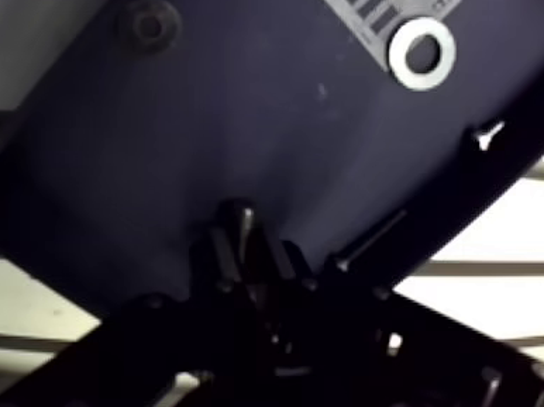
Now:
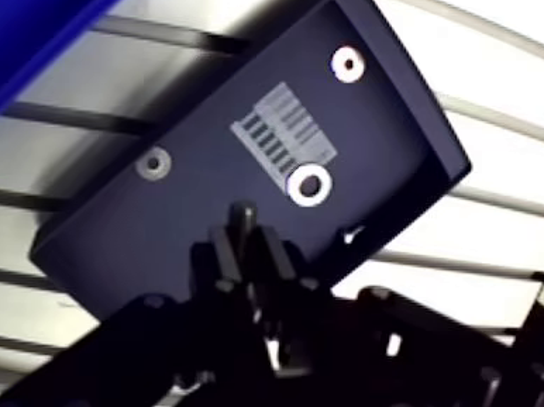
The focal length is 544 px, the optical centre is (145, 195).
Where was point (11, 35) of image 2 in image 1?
out of view
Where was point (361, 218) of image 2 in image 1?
[499, 110]
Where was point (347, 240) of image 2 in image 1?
[482, 144]
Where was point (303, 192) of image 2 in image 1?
[412, 65]
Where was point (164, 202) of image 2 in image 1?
[177, 96]
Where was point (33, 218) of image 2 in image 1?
out of view
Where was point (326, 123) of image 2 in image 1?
out of view
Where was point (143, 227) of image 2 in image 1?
[145, 144]
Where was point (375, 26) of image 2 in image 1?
out of view
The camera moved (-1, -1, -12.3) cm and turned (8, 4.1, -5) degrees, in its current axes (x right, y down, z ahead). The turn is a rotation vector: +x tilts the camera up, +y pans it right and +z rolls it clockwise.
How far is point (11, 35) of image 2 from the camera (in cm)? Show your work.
Same point in image 1: out of view, so can't triangulate
Depth ≈ 25.3 cm
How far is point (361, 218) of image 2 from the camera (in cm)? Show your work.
Same point in image 1: (499, 110)
Lens distortion: too large to triangulate
Depth ≈ 28.9 cm
